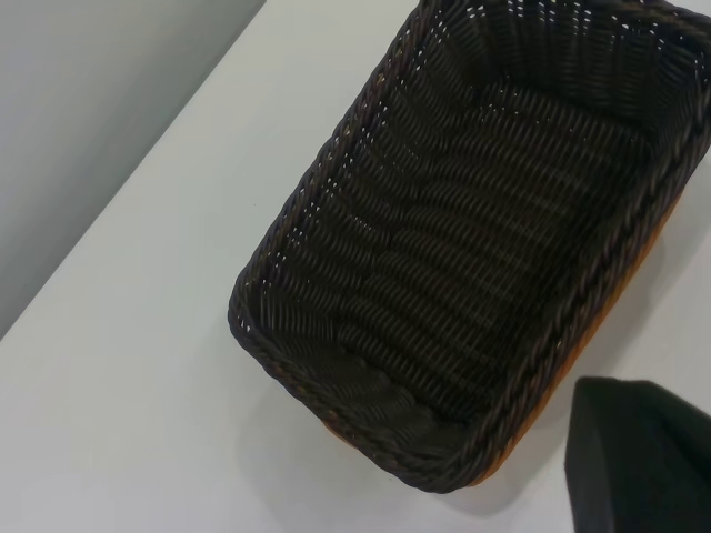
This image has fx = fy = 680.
<question>is the point at x=353, y=148 closer than 20 centimetres to the camera
(Y/N)</question>
<answer>N</answer>
<question>In the actual world, the point at x=253, y=152 is how far from the point at x=100, y=448 in centimetres? Number only.</question>
<answer>29.6</answer>
<question>How far from the point at x=494, y=156 is the black basket @ x=478, y=222 in centimetres? Number only.</question>
<answer>5.9</answer>
<question>Could you check if the black basket @ x=478, y=222 is closer to the camera than 40 centimetres? (Y/N)</question>
<answer>N</answer>
<question>Check whether the distance from the camera to the point at x=254, y=490 exceeds 30 centimetres. (Y/N)</question>
<answer>Y</answer>
<question>Find the distance between the point at x=253, y=152 and the camera. [centimetres] Number only.</question>
<answer>65.1</answer>
<question>Report the depth value at the point at x=553, y=210. [centimetres] Number only.</question>
<answer>50.5</answer>
